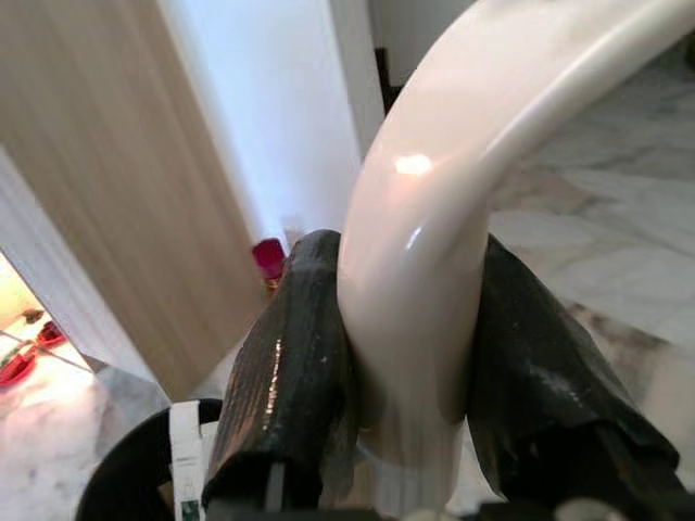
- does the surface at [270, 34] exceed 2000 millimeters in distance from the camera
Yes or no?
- no
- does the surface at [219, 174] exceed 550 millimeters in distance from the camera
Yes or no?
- yes
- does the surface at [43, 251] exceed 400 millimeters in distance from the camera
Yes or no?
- yes
